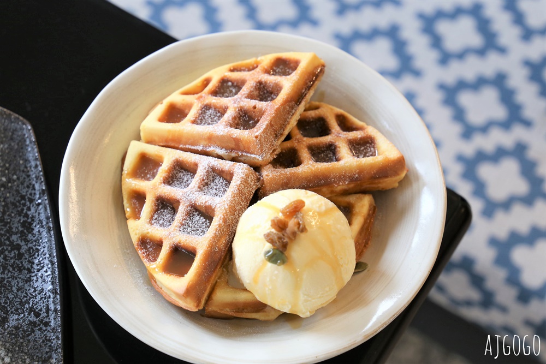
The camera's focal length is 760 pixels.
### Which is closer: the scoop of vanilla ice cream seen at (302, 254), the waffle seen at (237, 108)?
The scoop of vanilla ice cream is nearer.

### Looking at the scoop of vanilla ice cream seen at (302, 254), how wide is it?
5.9 cm or so.

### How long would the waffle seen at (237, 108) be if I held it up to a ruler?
Looks like 10.5 cm.

